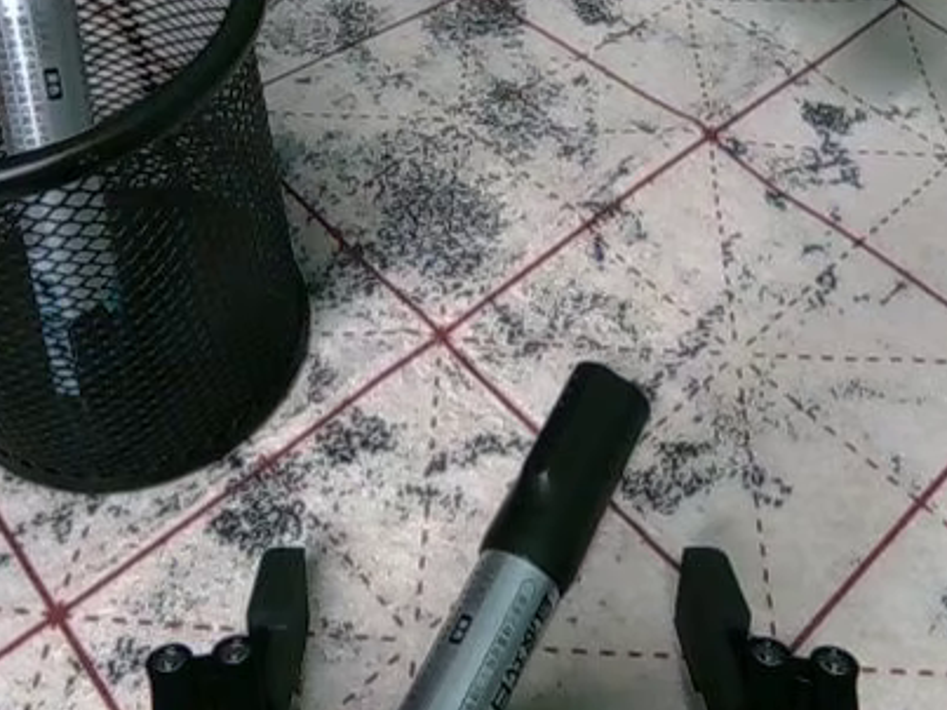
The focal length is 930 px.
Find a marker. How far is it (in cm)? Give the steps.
Position in the image: (536, 541)
Edge pixels: (477, 565), (555, 604)
Apparent span = √((555 - 477)² + (604 - 565)²) = 87 px
Real span ≈ 1.6 cm
Distance from the camera = focal length · real span / apparent span = 930 · 1.6 / 87 = 17.1 cm
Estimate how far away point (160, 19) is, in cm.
19.5
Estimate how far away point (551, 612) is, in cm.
17.3
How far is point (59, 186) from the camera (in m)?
0.127
